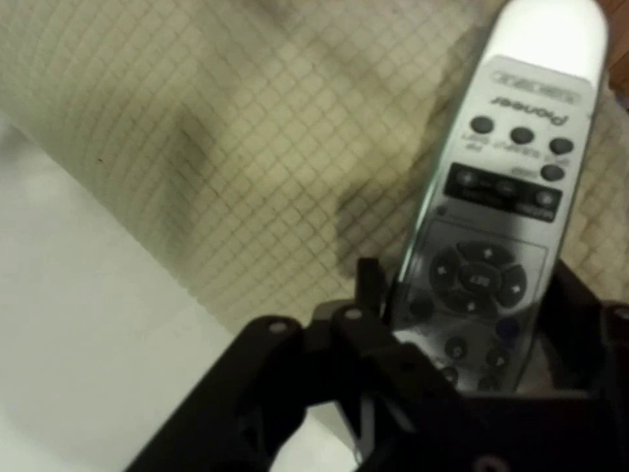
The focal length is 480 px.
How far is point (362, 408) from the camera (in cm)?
10.7
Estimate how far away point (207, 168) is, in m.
0.171
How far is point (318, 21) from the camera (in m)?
0.157
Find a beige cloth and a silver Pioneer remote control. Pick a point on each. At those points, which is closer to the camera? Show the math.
Beige cloth: pixel (240, 115), depth ≈ 16.2 cm
Silver Pioneer remote control: pixel (473, 277), depth ≈ 13.9 cm
Depths: 13.9 < 16.2
Answer: silver Pioneer remote control
